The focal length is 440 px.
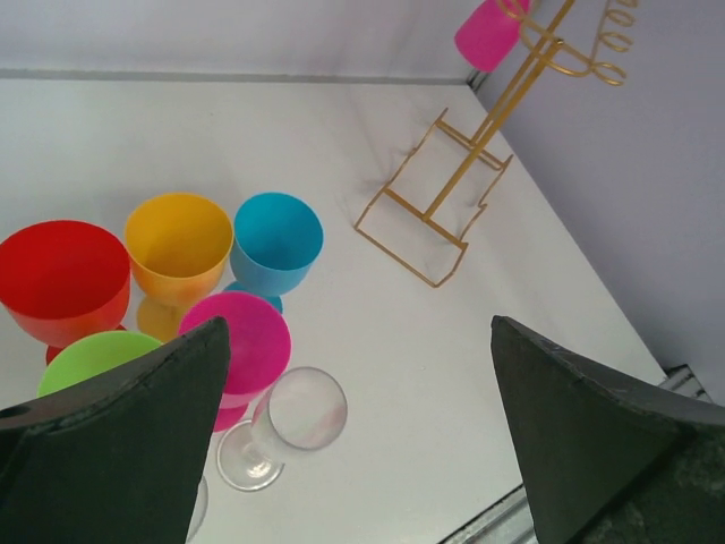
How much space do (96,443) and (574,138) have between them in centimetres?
95.7

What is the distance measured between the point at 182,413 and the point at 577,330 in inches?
28.97

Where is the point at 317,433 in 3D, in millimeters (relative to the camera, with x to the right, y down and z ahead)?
(-31, 103, 283)

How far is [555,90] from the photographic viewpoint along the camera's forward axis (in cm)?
87.3

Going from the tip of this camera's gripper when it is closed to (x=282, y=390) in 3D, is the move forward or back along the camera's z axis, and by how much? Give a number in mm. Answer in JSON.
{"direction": "forward", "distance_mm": 138}

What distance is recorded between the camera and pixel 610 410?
0.078 meters

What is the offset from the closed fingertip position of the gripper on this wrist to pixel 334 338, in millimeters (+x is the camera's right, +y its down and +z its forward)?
(-36, 63, 399)

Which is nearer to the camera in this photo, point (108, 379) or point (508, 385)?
point (108, 379)

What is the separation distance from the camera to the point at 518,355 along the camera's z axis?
0.124m

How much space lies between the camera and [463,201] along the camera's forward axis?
0.774 meters

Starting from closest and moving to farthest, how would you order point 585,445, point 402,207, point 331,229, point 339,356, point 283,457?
1. point 585,445
2. point 283,457
3. point 339,356
4. point 331,229
5. point 402,207

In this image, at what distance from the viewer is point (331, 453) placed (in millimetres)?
479

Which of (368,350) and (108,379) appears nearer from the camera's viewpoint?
(108,379)

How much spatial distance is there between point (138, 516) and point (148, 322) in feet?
1.390

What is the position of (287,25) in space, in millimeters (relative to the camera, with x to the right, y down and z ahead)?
(-124, -389, 689)

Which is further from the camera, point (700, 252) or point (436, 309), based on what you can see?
point (700, 252)

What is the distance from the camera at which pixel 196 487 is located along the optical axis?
0.120 m

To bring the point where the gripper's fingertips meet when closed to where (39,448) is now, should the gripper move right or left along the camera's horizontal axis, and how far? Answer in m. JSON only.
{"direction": "left", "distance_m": 0.045}

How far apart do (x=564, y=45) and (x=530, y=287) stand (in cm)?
40.5

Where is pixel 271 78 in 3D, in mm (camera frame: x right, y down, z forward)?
(-160, -329, 743)

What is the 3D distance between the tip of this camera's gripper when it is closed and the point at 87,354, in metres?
0.242

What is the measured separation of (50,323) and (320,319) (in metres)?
0.306

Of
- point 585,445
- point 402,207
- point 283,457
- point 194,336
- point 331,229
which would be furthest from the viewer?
point 402,207

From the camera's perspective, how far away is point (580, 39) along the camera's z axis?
0.816 metres

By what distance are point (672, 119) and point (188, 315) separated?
2.649 ft

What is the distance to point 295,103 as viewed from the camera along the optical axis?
728 millimetres

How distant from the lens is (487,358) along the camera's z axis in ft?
2.050
